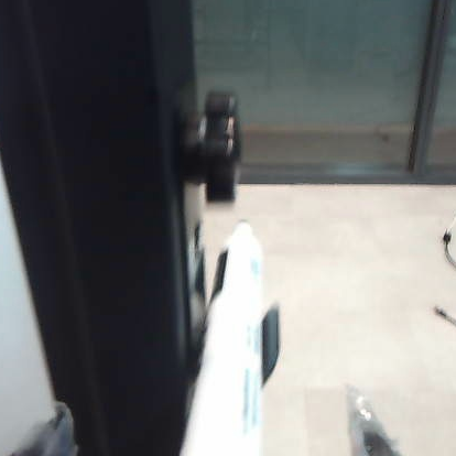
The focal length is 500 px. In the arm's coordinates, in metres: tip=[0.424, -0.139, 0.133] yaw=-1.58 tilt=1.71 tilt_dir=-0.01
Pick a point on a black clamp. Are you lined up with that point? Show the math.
Black clamp: pixel (215, 140)
Going straight down, the gripper lands at: (209, 422)
Gap right in the image ≈ 0.001 m
Gap up in the image ≈ 0.018 m
Image right, in the arm's axes = (cos(yaw), sin(yaw)) = (cos(-1.58), sin(-1.58)) = (-0.009, -1.000)
Image up, in the arm's axes = (-sin(yaw), cos(yaw)) = (1.000, -0.009)
Move = gap right × image right + gap up × image up = 0.001 × (-0.009, -1.000) + 0.018 × (1.000, -0.009) = (0.018, -0.001) m
Goal = tip + move = (0.424, -0.139) + (0.018, -0.001) = (0.442, -0.140) m
Length of the move = √(0.018² + (-0.001)²) = 0.018 m
Lined up (within 0.02 m)? 0.018 < 0.02, so yes
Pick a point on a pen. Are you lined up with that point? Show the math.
Pen: pixel (230, 371)
Going straight down, the gripper lands at: (209, 422)
Gap right in the image ≈ 0.003 m
Gap up in the image ≈ 0.013 m
Image right, in the arm's axes = (cos(yaw), sin(yaw)) = (cos(-1.58), sin(-1.58)) = (-0.009, -1.000)
Image up, in the arm's axes = (-sin(yaw), cos(yaw)) = (1.000, -0.009)
Move = gap right × image right + gap up × image up = 0.003 × (-0.009, -1.000) + 0.013 × (1.000, -0.009) = (0.013, -0.003) m
Goal = tip + move = (0.424, -0.139) + (0.013, -0.003) = (0.437, -0.142) m
Length of the move = √(0.013² + (-0.003)²) = 0.013 m
Lined up (within 0.02 m)? 0.013 < 0.02, so yes
